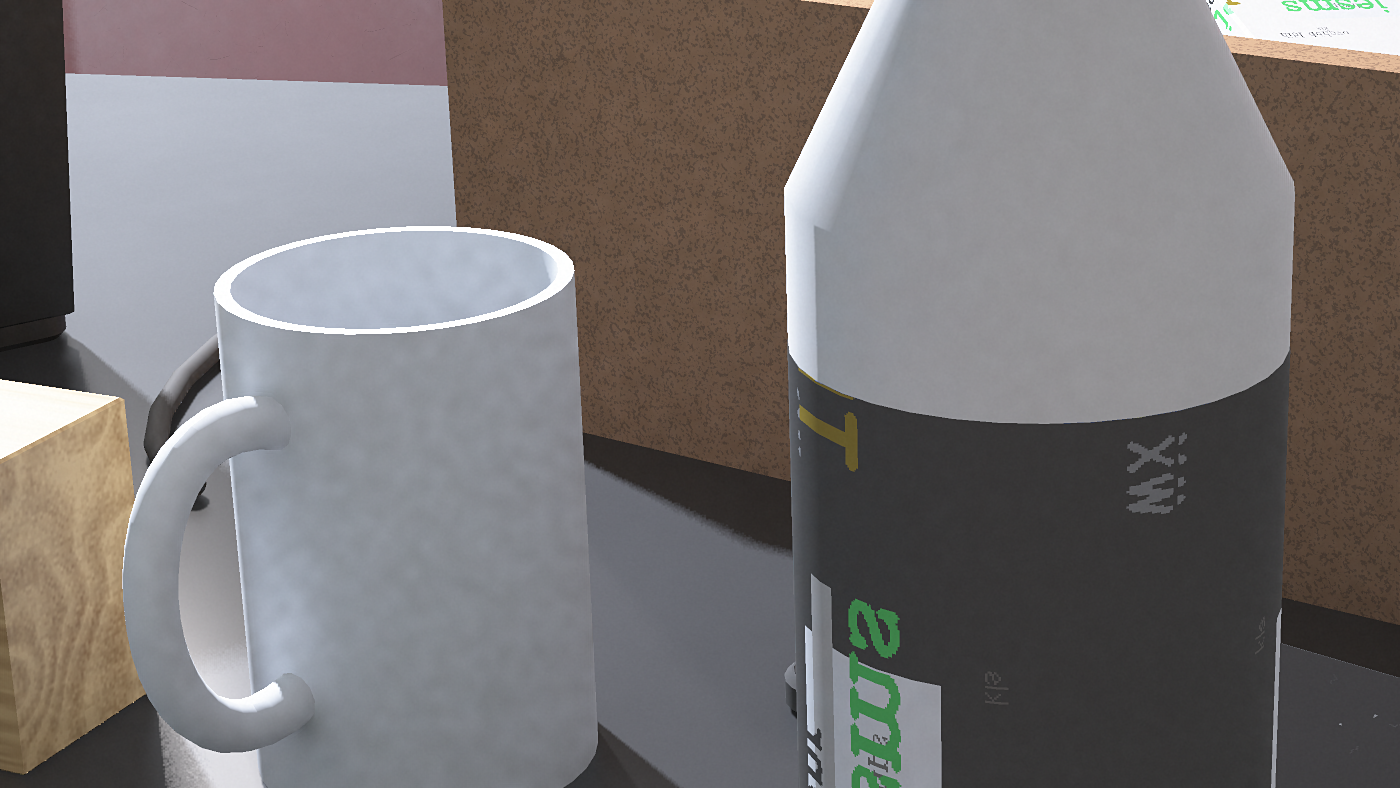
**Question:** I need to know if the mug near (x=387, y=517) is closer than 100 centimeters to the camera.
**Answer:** Yep

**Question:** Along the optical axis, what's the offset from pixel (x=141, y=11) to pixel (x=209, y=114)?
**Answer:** Roughly -283.9 centimeters.

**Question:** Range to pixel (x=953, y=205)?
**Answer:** Maybe 37.5 centimeters.

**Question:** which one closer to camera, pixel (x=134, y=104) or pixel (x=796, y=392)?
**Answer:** Pixel (x=796, y=392), it seems.

